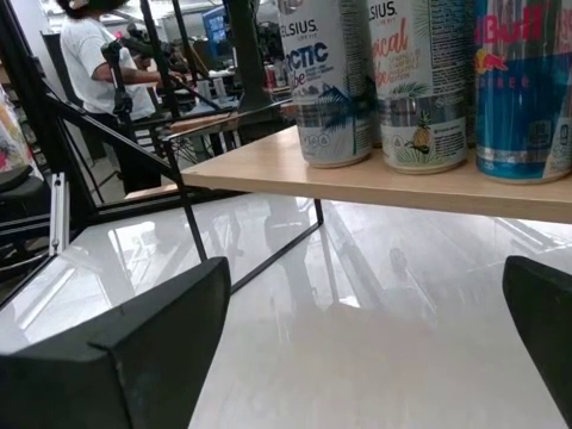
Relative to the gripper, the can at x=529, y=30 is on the right.
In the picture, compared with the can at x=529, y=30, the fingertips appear lower.
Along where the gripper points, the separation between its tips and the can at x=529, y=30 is 10.7 cm.
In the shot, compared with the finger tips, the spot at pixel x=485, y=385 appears lower.
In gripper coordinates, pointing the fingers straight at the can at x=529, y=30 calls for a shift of 8.5 cm right and 7.5 cm up.
